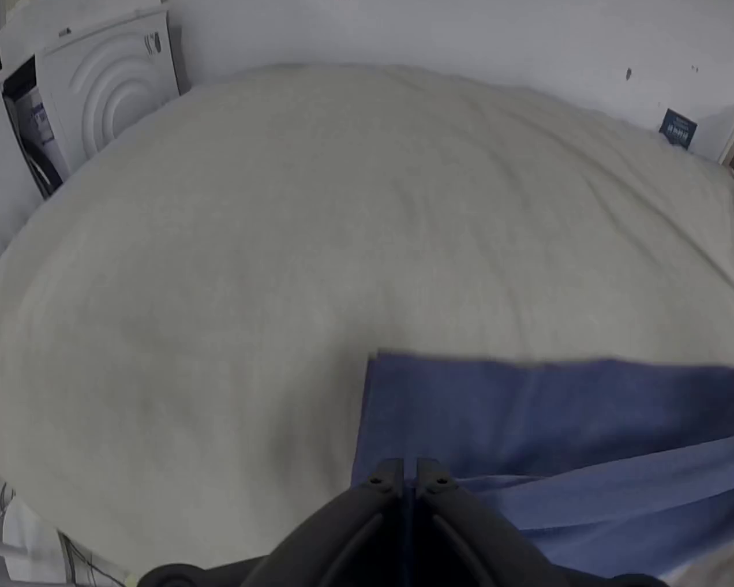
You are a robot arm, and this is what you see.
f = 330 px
Estimate the distance from the camera to the spot at (482, 308).
Answer: 24.9 centimeters
Straight-line distance, the spot at (182, 129) to the spot at (371, 321)?
Answer: 59.7 centimeters
I'm wondering how far the spot at (459, 294) is from the spot at (611, 124).
Answer: 90.5 centimeters
Quick one: depth of the spot at (459, 294)?
Answer: 25.8 centimeters
Distance of the spot at (611, 124) from the lens?
Answer: 68.9 centimeters
depth check: the spot at (482, 189) vs the spot at (371, 321), which is farther
Answer: The spot at (482, 189)
